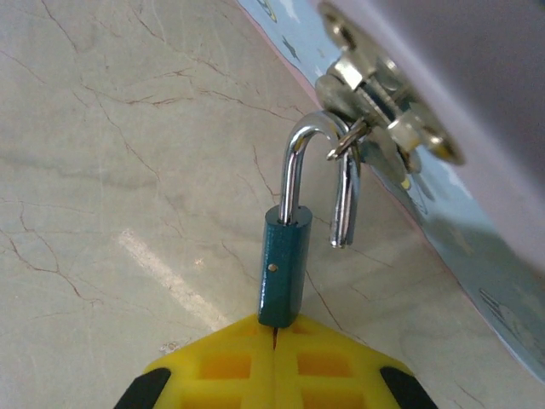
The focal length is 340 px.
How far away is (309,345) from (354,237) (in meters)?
0.037

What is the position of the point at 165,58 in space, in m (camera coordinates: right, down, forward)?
(-0.033, -0.047, 0.107)

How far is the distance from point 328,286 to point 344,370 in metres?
0.032

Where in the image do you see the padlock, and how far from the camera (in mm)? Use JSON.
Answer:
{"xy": [283, 265], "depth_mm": 75}

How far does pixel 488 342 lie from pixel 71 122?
0.480 feet

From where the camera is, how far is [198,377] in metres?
0.065

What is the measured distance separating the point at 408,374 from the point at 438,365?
0.142ft

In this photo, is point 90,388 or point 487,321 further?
point 90,388

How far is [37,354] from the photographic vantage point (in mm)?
117

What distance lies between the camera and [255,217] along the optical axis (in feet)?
0.339

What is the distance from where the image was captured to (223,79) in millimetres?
104

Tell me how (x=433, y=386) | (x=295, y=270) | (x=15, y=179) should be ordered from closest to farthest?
(x=295, y=270)
(x=433, y=386)
(x=15, y=179)

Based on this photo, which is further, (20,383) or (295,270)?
(20,383)

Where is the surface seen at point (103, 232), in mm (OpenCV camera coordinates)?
(-56, 9, 112)

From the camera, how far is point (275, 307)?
0.078 m

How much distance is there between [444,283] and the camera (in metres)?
0.095

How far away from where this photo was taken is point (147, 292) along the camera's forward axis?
11.0cm

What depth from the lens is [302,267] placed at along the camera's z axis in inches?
3.02
